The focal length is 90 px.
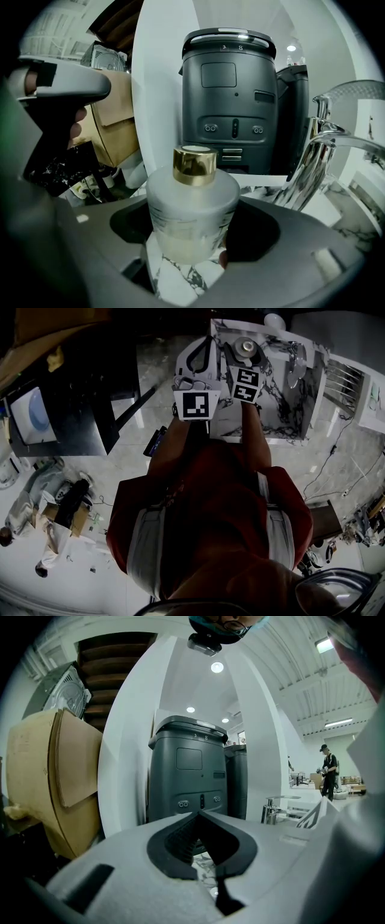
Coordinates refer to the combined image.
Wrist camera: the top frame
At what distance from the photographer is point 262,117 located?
35.9 cm

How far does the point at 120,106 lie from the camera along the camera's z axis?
333 millimetres

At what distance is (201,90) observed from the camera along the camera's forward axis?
0.376m

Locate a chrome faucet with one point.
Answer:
[312,156]

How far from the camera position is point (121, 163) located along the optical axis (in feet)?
1.383

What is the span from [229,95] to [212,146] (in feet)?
0.819

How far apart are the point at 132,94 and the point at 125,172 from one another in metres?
0.654

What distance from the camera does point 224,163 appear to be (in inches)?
18.53

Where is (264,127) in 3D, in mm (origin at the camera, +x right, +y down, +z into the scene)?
(352, -118, 376)

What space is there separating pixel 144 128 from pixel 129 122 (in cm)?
9.4

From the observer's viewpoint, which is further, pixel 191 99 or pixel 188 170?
pixel 191 99

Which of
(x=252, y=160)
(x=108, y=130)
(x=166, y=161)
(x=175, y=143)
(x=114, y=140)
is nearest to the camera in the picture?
(x=108, y=130)

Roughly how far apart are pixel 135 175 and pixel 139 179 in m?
0.052

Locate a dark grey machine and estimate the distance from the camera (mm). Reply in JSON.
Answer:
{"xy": [231, 102], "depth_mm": 363}

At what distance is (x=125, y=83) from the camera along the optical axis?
33.4 centimetres

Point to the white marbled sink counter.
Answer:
[180, 282]

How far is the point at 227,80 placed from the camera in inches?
12.97

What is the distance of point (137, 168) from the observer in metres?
0.732

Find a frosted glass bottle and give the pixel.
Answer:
[192,204]

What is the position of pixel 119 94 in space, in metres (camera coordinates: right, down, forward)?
(-0.342, -0.267, 0.317)

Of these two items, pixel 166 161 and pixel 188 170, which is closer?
pixel 188 170
